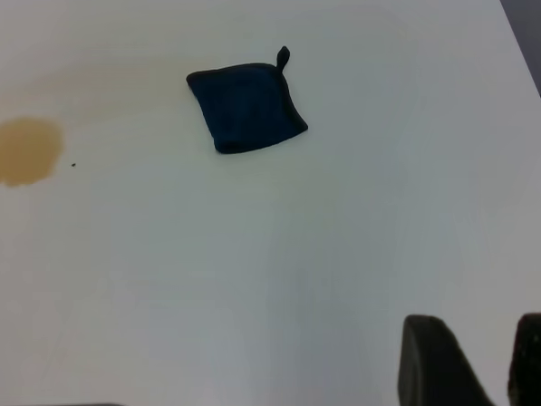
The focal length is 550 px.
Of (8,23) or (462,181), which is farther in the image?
(8,23)

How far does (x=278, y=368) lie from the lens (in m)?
0.467

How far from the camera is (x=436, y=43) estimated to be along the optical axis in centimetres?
67.9

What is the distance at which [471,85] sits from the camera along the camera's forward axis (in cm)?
64.2

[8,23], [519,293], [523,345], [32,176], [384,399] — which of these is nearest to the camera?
[523,345]

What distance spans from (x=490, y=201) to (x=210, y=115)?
0.305 m

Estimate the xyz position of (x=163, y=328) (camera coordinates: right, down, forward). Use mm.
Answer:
(-94, 111, 485)

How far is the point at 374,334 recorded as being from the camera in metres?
0.483

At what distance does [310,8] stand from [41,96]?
1.140ft

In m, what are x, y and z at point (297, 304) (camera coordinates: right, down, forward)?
(0.024, 0.092, 0.498)

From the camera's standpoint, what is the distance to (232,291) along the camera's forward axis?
50.4 centimetres

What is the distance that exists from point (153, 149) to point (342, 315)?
0.265m

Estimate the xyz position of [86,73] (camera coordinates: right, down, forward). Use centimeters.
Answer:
(-21.6, -15.2, 64.6)

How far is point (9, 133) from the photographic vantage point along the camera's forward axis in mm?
598

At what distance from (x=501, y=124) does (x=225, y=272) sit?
0.344 meters

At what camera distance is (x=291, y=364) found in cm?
46.9

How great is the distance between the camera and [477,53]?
0.671 metres

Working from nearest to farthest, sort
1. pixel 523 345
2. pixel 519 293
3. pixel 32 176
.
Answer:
pixel 523 345
pixel 519 293
pixel 32 176

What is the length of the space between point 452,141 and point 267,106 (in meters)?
0.203

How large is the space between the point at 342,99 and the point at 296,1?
0.175 meters

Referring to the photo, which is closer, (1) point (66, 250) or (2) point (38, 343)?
(2) point (38, 343)

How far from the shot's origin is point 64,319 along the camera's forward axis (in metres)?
0.488

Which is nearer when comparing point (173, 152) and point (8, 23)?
point (173, 152)
